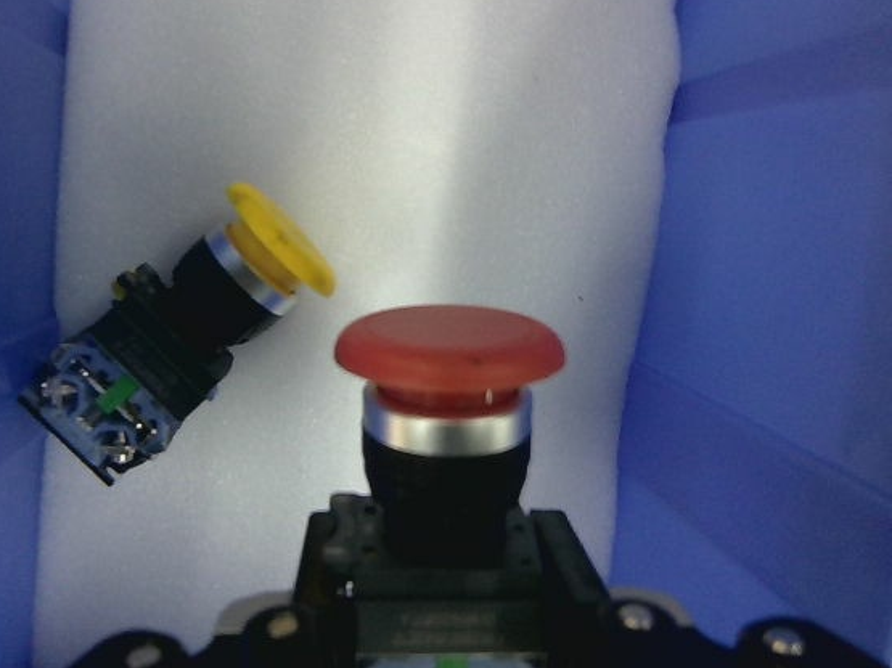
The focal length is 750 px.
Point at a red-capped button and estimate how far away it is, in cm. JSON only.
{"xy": [462, 350], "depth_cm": 12.8}
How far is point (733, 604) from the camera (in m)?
0.179
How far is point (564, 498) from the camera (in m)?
0.234
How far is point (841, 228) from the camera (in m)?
0.156
